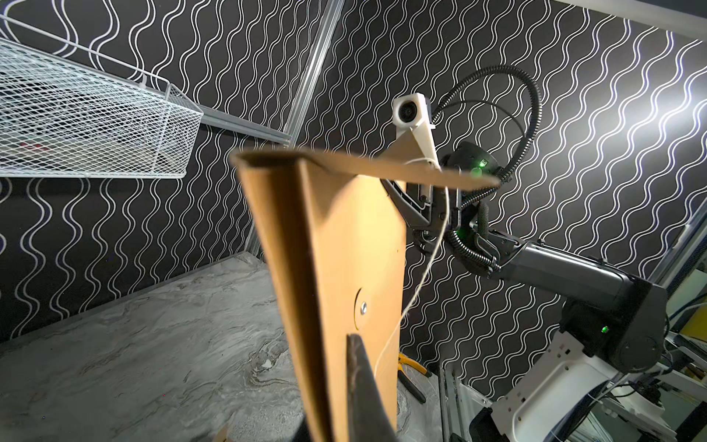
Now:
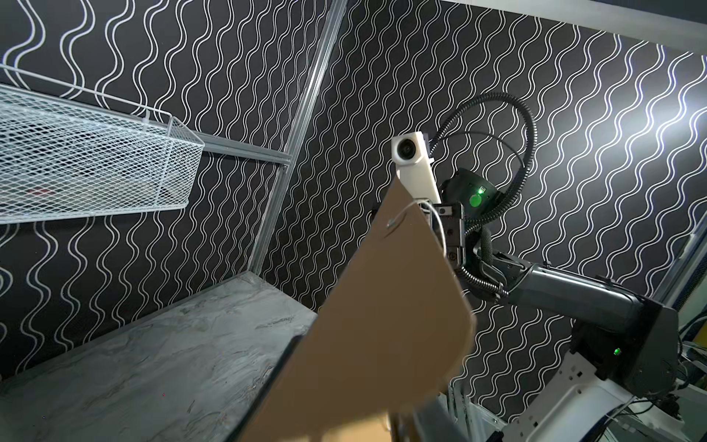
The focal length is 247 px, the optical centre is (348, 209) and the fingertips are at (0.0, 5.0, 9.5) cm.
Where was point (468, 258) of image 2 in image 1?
[463, 229]
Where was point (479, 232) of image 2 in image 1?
[477, 207]
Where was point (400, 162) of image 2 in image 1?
[401, 125]
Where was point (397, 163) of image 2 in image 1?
[397, 126]
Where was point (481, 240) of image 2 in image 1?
[478, 214]
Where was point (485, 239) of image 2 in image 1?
[482, 214]
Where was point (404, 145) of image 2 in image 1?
[405, 107]
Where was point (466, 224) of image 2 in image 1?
[464, 196]
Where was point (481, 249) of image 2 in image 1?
[477, 223]
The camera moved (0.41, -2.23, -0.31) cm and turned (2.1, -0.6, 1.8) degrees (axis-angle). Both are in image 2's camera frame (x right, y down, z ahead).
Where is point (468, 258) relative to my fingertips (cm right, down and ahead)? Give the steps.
Same point in image 1: (463, 229)
Lens distortion: small, but non-square pixels can throw off triangulation
Depth by eye ≈ 28.1 cm
Right of the camera ≈ 13.6 cm
Down from the camera ≈ 5.2 cm
From the fingertips = (right, down, depth) − fingertips = (13.6, 5.2, 28.1) − (0.0, 5.0, 9.5) = (13.6, 0.2, 18.6) cm
Between the fingers? no
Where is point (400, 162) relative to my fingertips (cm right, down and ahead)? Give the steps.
Same point in image 1: (401, 125)
Lens distortion: small, but non-square pixels can throw off triangulation
Depth by eye ≈ 29.6 cm
Right of the camera ≈ 6.3 cm
Down from the camera ≈ -5.2 cm
From the fingertips = (right, down, depth) − fingertips = (6.3, -5.2, 29.6) − (0.0, 5.0, 9.5) = (6.3, -10.2, 20.1) cm
Between the fingers? no
